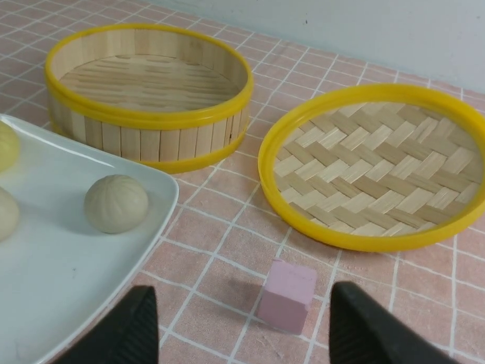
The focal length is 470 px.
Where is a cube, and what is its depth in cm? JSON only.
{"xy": [289, 287], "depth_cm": 33.6}
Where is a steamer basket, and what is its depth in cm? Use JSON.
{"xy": [149, 82], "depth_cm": 57.0}
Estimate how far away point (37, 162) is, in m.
0.460
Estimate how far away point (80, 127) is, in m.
0.463
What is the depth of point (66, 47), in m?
0.539
